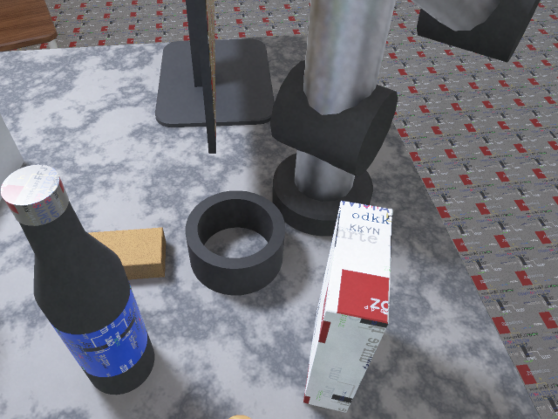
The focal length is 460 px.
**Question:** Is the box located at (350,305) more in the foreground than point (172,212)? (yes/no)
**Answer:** Yes.

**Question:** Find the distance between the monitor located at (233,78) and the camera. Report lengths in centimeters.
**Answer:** About 69.9 cm.

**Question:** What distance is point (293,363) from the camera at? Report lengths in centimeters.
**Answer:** About 42.2 cm.

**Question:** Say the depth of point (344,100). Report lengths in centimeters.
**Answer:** About 40.8 cm.

